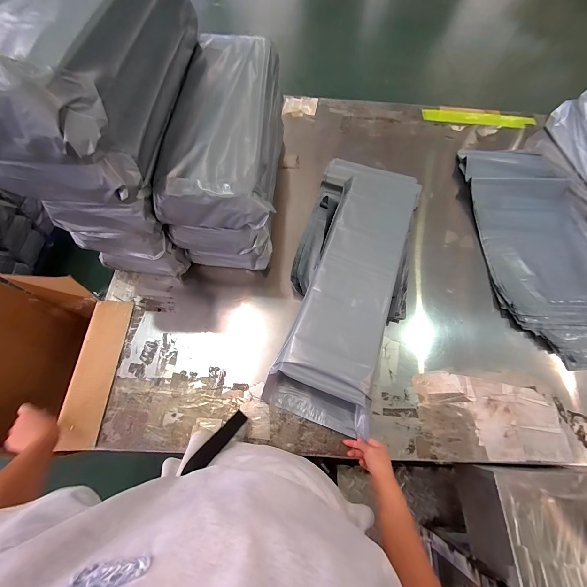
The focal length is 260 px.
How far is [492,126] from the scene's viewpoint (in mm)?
1158

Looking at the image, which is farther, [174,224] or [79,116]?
[174,224]

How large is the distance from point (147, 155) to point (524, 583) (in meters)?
1.11

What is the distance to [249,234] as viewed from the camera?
24.70 inches

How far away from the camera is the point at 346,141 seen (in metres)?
1.11

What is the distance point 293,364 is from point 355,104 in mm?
1257

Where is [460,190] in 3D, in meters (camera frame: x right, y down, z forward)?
(0.657, -0.404, 1.027)

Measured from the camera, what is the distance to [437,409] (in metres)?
0.69

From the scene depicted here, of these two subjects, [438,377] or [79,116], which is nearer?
[79,116]

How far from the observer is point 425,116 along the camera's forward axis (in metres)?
1.19

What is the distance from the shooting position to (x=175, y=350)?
70.9 cm

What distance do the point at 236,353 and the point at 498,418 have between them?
71.0 cm

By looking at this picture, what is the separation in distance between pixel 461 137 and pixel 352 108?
0.49 metres

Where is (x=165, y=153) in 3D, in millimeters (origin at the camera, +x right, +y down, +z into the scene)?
(-274, -299, 558)

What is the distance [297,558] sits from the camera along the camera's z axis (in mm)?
224

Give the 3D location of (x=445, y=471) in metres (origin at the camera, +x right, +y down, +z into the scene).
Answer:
(0.520, 0.608, 0.893)

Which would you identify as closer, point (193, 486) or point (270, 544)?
point (270, 544)

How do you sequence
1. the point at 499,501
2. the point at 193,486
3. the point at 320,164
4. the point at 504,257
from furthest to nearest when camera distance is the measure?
the point at 320,164 > the point at 504,257 > the point at 499,501 > the point at 193,486

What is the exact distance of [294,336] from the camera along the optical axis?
0.64 meters

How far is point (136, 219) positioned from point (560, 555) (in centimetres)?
107.3

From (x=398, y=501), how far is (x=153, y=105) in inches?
35.24

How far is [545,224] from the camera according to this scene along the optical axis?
0.92 metres

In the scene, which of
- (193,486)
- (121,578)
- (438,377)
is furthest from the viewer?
(438,377)
